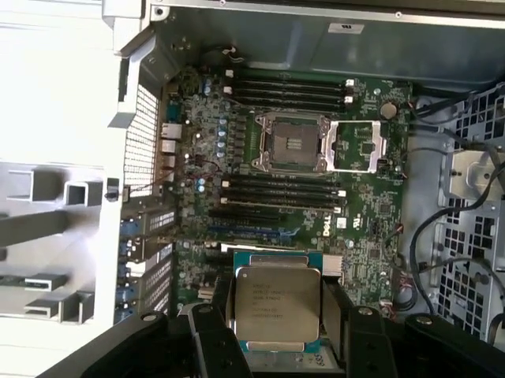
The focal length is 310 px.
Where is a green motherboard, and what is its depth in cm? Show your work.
Pixel: (288, 164)
Edges: (170, 187), (402, 187)
Size in the image = 402 − 170 = 232 px
True size ≈ 29.4 cm
Distance from the camera = focal length × true size / size in the image = 310 × 29.4 / 232 = 39.3 cm
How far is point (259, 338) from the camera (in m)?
0.16
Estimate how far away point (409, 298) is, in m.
0.40
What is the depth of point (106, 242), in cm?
25.4
